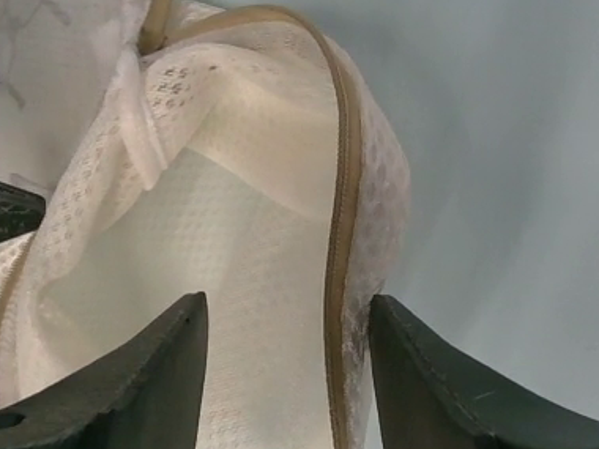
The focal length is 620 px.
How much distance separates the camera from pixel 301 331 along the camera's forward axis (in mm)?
184

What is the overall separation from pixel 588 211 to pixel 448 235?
4.0 cm

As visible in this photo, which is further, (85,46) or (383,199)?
(85,46)

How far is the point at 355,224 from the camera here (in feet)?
0.451

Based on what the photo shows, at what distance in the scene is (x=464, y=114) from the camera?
18.1 centimetres

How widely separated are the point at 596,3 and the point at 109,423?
16.0 centimetres

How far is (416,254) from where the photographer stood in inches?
7.73

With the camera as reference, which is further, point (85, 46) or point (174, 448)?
point (85, 46)

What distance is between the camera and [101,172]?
0.587 ft

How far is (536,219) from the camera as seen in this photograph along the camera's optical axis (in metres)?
0.180

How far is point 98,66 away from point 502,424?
0.622ft

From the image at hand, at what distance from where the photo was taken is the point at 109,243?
0.664 ft

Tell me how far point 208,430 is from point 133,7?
138 millimetres

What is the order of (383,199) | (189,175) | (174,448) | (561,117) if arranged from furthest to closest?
(189,175)
(561,117)
(383,199)
(174,448)

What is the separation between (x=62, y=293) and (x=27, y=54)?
0.335 feet

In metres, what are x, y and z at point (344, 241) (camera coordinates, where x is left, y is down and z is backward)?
(-0.010, 0.004, -0.136)

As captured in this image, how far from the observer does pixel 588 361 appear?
181 millimetres

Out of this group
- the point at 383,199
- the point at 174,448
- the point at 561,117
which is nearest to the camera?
the point at 174,448

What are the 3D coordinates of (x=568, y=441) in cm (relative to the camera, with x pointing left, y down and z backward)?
(-2.8, 2.2, -6.3)

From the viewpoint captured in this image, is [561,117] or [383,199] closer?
[383,199]

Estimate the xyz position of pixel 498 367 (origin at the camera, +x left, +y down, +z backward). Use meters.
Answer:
(-0.062, 0.045, -0.192)

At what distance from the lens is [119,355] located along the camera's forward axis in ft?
0.332

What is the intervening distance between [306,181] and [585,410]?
108 mm
